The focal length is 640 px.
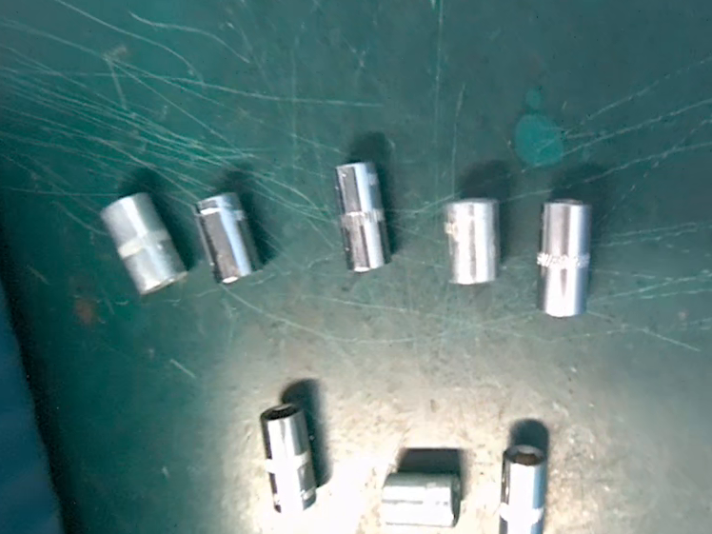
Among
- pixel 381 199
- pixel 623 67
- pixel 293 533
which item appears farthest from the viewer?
pixel 293 533

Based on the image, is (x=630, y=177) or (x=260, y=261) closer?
(x=630, y=177)

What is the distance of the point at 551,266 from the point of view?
0.15 metres

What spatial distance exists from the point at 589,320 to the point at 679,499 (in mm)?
50

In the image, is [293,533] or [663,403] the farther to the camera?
[293,533]

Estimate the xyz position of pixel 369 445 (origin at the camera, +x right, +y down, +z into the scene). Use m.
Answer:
(0.005, 0.047, 0.181)

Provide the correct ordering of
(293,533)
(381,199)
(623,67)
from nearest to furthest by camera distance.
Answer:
1. (623,67)
2. (381,199)
3. (293,533)

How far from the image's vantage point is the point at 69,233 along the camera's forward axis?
0.667ft

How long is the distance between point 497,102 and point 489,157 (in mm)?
13

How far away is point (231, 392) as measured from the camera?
193mm

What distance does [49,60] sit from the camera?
0.650ft

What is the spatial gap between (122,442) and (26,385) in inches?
1.21

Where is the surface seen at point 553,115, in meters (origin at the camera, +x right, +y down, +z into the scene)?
(0.050, -0.035, 0.154)

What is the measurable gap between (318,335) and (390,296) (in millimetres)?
23

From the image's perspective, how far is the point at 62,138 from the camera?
0.20 meters

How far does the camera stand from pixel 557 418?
0.533ft

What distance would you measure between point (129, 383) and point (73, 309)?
0.03 m

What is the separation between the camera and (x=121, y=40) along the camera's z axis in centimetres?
19.0

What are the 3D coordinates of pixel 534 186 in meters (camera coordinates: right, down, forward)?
(0.046, -0.019, 0.157)

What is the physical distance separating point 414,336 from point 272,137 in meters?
0.06

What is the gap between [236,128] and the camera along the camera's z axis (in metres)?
0.18

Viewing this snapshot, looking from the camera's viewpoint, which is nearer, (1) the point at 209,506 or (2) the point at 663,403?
(2) the point at 663,403

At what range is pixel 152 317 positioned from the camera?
198mm
